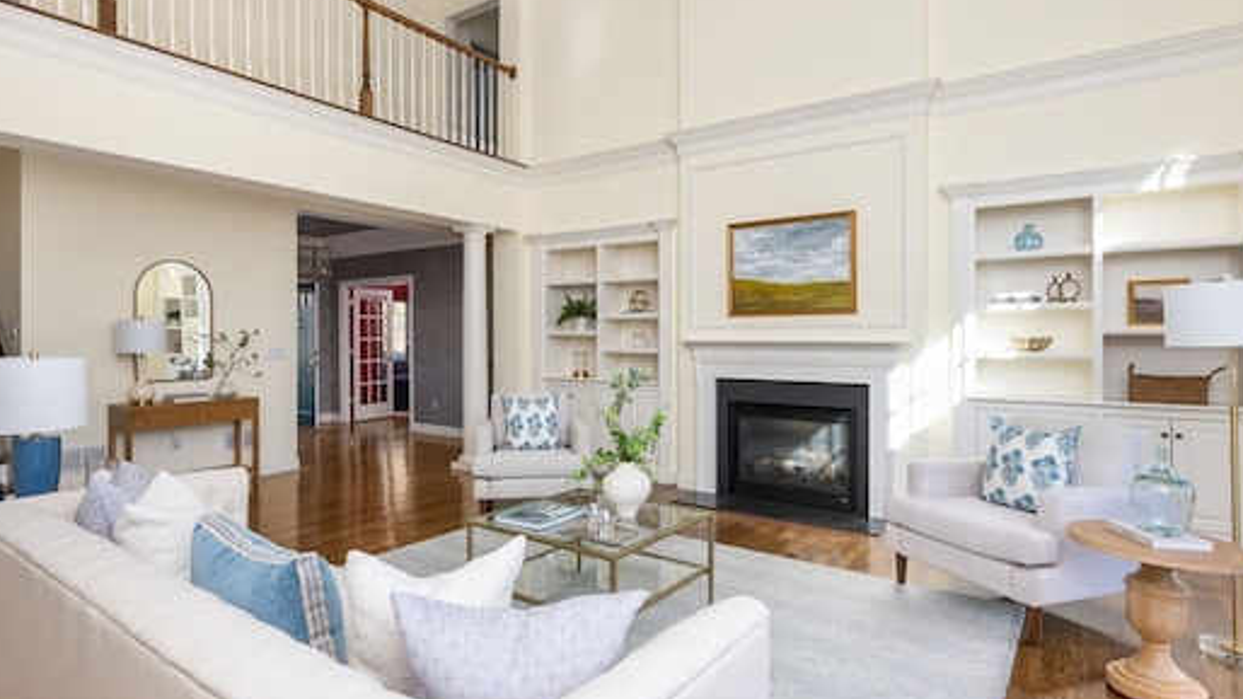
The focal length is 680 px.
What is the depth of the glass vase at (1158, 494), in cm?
250.1
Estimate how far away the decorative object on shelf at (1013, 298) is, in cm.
442.6
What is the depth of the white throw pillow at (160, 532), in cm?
185.4
